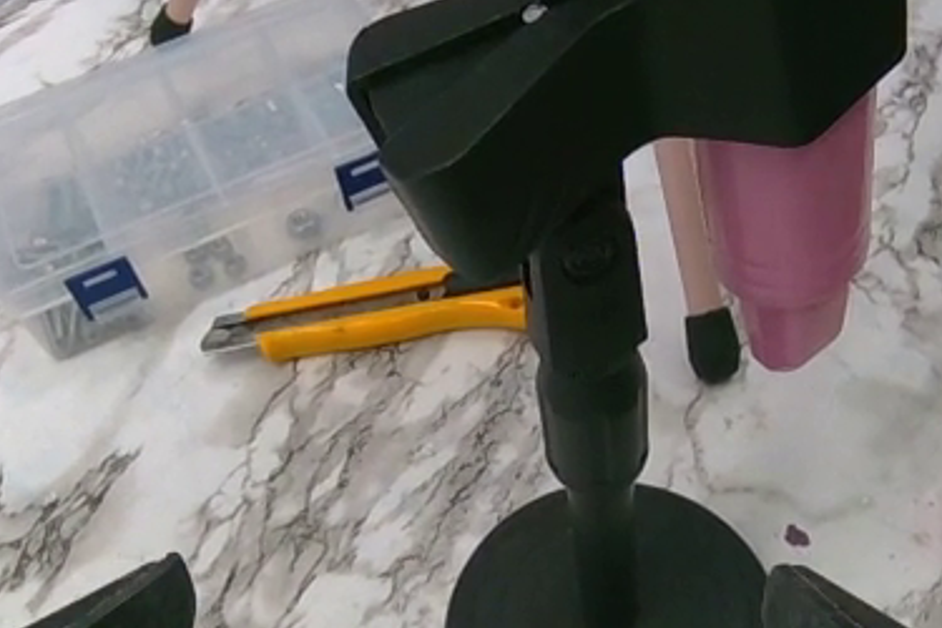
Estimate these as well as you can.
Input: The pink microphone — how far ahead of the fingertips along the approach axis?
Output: 6.9 cm along the approach axis.
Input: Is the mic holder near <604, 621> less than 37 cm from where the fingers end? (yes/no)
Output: Yes.
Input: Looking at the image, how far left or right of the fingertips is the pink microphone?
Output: Something like 5.6 cm to the right.
